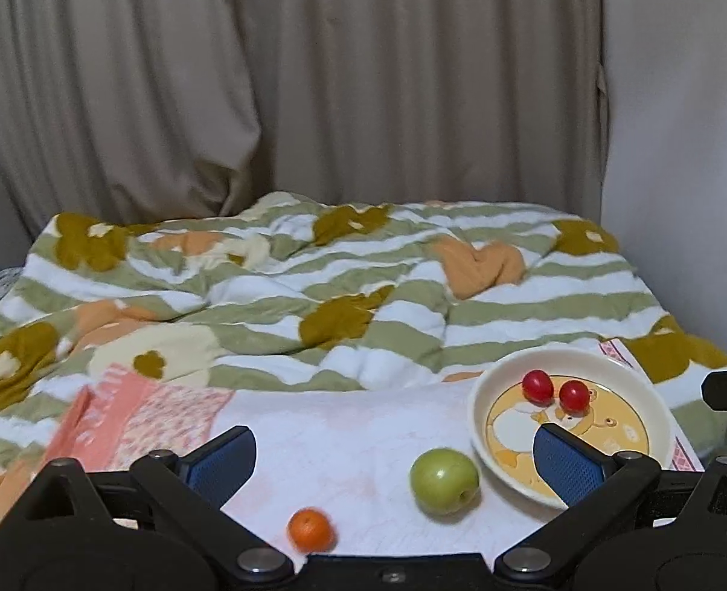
the surface at (576,222) depth value (inches): 46.4
farther item, the surface at (327,119) vs the surface at (189,391): surface at (327,119)
the surface at (147,167) depth estimate (inches): 51.3
dist the surface at (147,167) to the surface at (512,191) (inches): 48.6
camera-to-surface at (181,405) distance (inches): 18.9
depth of the surface at (512,191) (inches): 58.9
the surface at (203,84) camera depth (inches): 46.4
